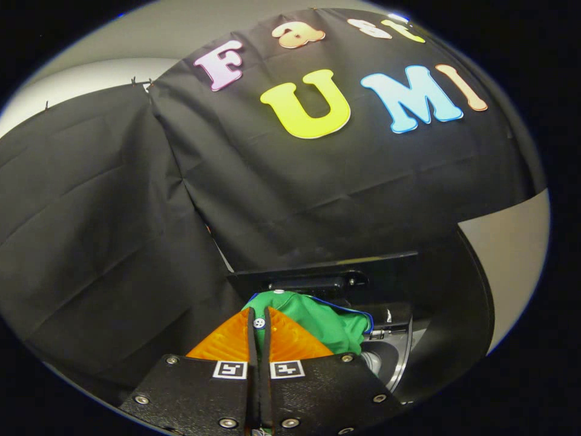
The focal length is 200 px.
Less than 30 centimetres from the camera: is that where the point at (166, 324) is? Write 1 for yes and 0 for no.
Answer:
0
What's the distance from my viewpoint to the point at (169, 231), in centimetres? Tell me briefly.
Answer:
The camera sees the point at (169, 231) at a depth of 67.5 centimetres.
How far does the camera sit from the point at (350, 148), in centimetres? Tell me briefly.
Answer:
The camera is separated from the point at (350, 148) by 69.6 centimetres.
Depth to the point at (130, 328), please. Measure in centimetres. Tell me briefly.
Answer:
In camera coordinates, the point at (130, 328) has a depth of 42.9 centimetres.
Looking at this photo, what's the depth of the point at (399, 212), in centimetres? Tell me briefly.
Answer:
The point at (399, 212) appears at a camera distance of 72.3 centimetres.
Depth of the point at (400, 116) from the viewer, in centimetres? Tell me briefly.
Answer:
The point at (400, 116) appears at a camera distance of 58.4 centimetres.
